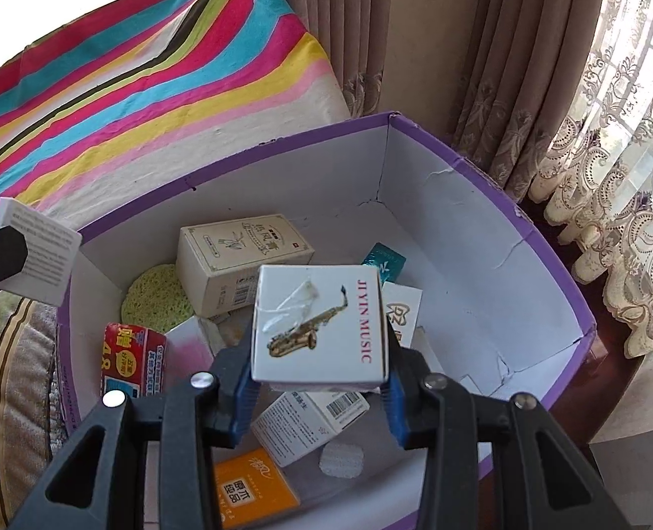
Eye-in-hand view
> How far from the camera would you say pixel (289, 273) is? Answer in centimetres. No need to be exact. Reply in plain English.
In camera coordinates, pixel (289, 273) has a depth of 10 centimetres.
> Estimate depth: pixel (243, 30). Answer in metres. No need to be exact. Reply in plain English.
Pixel (243, 30) appears at a camera distance of 0.30 metres.
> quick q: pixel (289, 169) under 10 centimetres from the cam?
No
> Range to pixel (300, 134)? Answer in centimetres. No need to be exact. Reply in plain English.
The estimated depth of pixel (300, 134) from the camera is 22 centimetres.
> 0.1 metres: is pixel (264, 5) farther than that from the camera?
Yes
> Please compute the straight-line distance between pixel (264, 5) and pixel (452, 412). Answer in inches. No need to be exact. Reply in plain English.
The distance separating pixel (264, 5) and pixel (452, 412) is roughly 16 inches.
